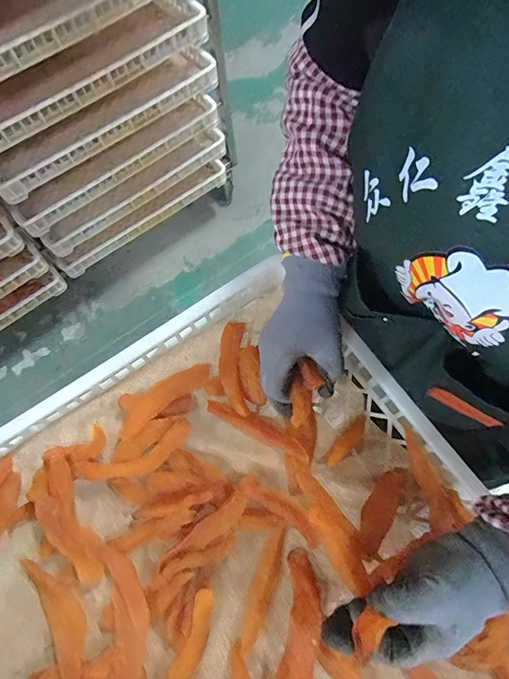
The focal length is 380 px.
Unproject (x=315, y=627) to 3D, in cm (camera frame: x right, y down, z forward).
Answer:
(5.9, 28.2, 37.0)

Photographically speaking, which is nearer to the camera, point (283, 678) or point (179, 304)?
point (283, 678)

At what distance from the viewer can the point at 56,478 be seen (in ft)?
1.343

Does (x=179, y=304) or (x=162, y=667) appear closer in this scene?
(x=162, y=667)

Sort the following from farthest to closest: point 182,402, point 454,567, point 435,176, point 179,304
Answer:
1. point 179,304
2. point 182,402
3. point 454,567
4. point 435,176

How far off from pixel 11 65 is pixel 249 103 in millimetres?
1020

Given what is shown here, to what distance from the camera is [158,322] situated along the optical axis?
135.6 centimetres

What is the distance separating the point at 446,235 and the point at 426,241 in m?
0.015

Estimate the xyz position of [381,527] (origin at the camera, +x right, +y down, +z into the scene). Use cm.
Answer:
(12.5, 18.6, 37.4)

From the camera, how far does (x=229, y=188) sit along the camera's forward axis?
1.455 meters

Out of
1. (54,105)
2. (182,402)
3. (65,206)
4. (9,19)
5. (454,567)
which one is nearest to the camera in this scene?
(454,567)

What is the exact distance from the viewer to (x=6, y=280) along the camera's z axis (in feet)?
3.476

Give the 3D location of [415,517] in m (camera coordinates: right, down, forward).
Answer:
(0.180, 0.199, 0.424)

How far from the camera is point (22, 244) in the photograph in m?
1.020

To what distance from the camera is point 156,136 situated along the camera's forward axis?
42.36 inches

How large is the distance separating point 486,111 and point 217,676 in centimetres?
49.6

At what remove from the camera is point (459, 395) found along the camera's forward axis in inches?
13.42

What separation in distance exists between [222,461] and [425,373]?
24.5 centimetres

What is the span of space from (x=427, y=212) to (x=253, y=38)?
1.614 m

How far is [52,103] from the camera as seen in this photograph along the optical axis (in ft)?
2.548

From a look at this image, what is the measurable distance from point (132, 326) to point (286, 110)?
108.3 centimetres

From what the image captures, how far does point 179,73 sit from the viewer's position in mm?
962

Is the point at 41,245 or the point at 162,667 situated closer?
the point at 162,667
